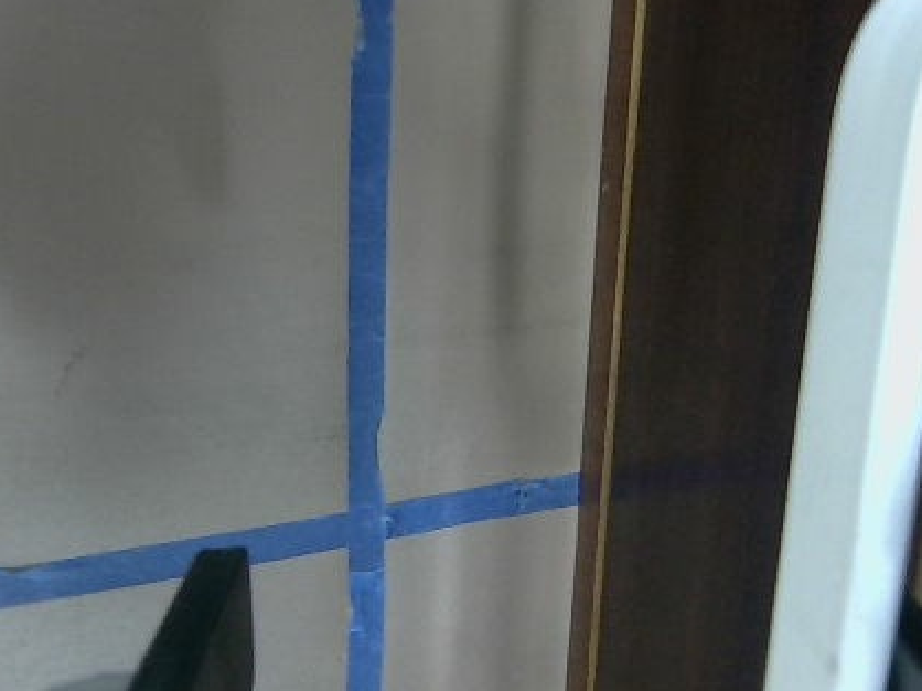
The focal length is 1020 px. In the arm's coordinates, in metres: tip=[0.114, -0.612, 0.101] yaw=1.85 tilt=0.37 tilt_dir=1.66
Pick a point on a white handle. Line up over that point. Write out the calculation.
White handle: pixel (881, 341)
Where the gripper would land: (344, 368)
Gap right in the image ~ 0.033 m
Gap up in the image ~ 0.045 m
Image right, in the arm's axes = (cos(yaw), sin(yaw)) = (cos(1.85), sin(1.85)) = (-0.276, 0.961)
Image up, in the arm's axes = (-sin(yaw), cos(yaw)) = (-0.961, -0.276)
Move = gap right * image right + gap up * image up = 0.033 * (-0.276, 0.961) + 0.045 * (-0.961, -0.276) = (-0.052, 0.019) m
New position = tip + move = (0.114, -0.612) + (-0.052, 0.019) = (0.062, -0.593) m
Distance to move = sqrt((-0.052)**2 + 0.019**2) = 0.055 m
Already lined up (within 0.02 m)? 0.055 >= 0.02, so no
